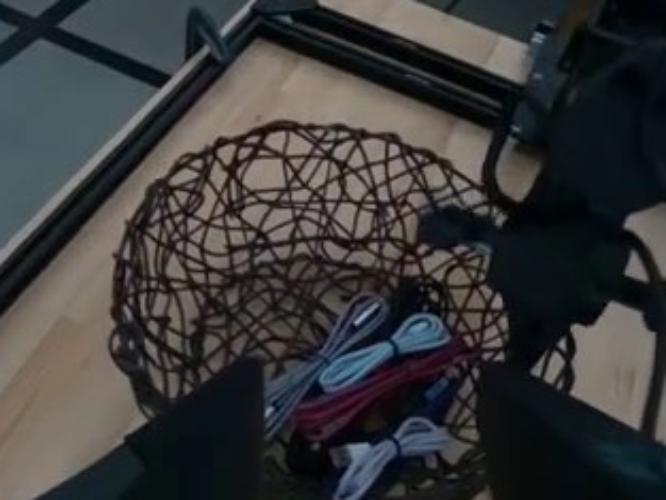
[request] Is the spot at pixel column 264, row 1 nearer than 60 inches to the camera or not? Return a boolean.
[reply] True
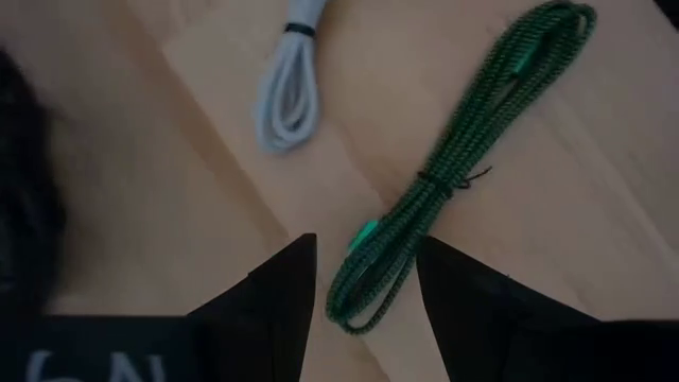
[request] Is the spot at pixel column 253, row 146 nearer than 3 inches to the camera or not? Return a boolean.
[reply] False
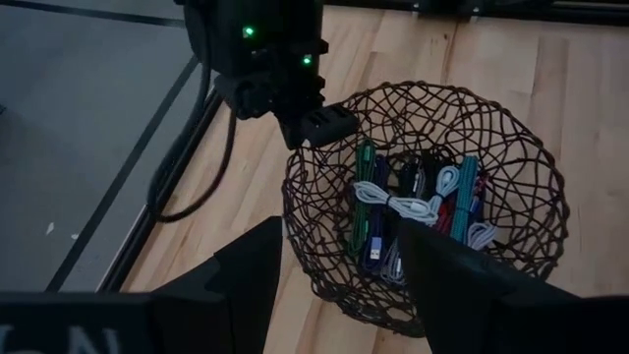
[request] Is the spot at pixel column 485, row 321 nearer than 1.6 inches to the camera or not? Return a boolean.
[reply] False
